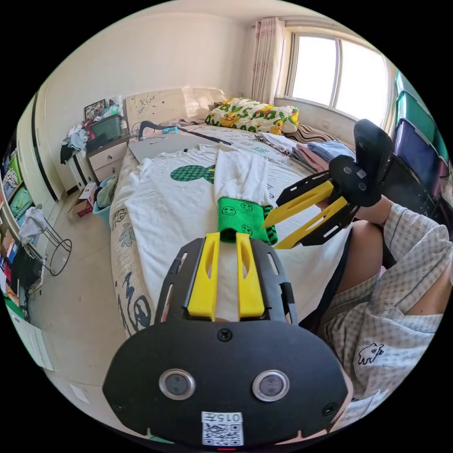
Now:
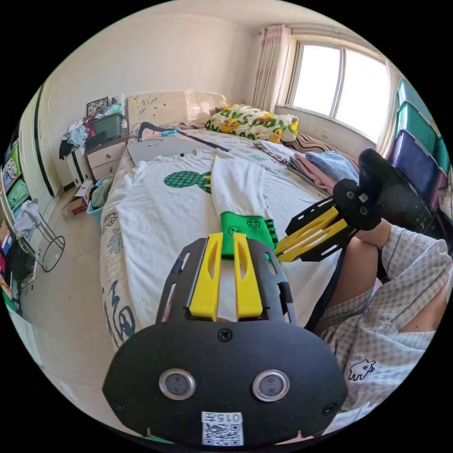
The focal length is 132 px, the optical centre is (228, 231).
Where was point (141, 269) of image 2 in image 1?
[155, 259]
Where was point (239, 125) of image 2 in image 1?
[239, 118]
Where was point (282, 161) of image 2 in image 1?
[285, 152]
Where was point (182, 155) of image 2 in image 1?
[185, 150]
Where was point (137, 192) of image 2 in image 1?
[144, 187]
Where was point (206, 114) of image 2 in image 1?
[205, 110]
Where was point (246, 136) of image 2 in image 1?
[247, 129]
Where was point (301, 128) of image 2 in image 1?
[302, 119]
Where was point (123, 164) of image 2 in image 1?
[127, 163]
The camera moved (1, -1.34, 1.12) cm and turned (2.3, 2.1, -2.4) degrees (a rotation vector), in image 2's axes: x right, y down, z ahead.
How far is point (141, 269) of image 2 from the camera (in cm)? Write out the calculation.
Same point in image 1: (155, 259)
Lens distortion: too large to triangulate
Depth by eye: about 19.2 cm
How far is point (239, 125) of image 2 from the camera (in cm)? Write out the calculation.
Same point in image 1: (239, 118)
Lens distortion: too large to triangulate
Depth by eye: about 133.0 cm
